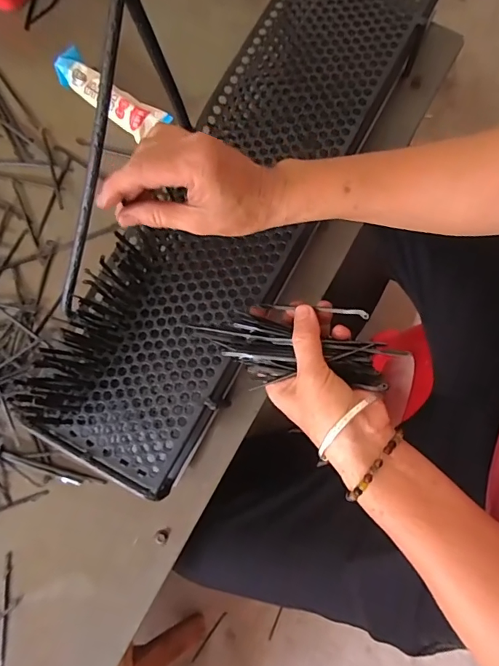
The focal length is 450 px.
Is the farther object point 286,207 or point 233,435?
point 233,435

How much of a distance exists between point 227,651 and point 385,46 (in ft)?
3.52

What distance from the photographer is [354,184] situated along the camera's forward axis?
326 millimetres

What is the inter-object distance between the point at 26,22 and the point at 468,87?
99.4 centimetres

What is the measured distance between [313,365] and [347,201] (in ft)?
0.41

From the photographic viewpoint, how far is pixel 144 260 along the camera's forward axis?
411 mm

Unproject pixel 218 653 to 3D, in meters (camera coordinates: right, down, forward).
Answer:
(-0.059, 0.653, 0.938)

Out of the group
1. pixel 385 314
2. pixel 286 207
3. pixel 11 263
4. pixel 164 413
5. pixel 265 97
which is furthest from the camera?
pixel 385 314

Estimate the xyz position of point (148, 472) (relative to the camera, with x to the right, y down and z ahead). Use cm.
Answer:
(-8.3, 11.7, 38.9)

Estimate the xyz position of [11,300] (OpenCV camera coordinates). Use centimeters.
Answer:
(-25.4, -3.5, 50.7)

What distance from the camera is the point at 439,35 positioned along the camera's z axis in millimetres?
507

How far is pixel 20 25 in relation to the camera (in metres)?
0.58

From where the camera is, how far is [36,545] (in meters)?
0.47

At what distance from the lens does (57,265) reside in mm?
515

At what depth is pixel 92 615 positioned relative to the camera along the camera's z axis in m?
0.46

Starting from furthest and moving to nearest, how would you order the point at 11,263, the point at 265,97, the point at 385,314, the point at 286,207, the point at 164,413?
the point at 385,314, the point at 11,263, the point at 265,97, the point at 164,413, the point at 286,207

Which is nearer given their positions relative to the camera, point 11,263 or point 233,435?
point 233,435

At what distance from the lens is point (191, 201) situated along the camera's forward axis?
1.084 feet

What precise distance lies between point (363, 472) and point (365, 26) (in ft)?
1.39

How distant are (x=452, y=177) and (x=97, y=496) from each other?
44.4 cm

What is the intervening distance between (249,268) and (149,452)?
0.18 meters

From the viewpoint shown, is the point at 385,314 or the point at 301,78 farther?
the point at 385,314

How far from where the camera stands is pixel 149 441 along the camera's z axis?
1.288 feet
